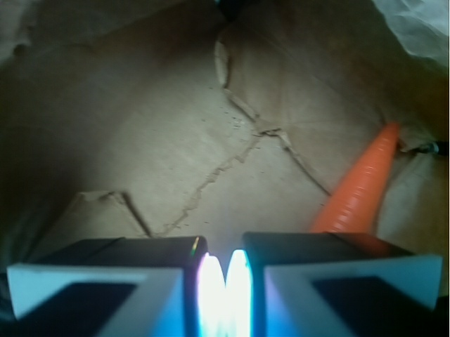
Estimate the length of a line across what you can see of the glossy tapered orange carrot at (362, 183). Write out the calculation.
Physical size ≈ 2.5 cm
Endpoints: (346, 172), (382, 197)
Size in pixels = sqrt((382 - 346)^2 + (197 - 172)^2) = 44 px
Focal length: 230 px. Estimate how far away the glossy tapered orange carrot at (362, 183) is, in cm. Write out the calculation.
Distance = focal length * physical size / size in pixels = 230 * 2.5 / 44 = 13.1 cm
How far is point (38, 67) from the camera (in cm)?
10.8
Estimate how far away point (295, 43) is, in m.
0.148
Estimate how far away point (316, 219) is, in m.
0.149
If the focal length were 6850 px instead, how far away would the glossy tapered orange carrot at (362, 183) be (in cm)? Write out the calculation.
Distance = focal length * physical size / size in pixels = 6850 * 2.5 / 44 = 389.2 cm
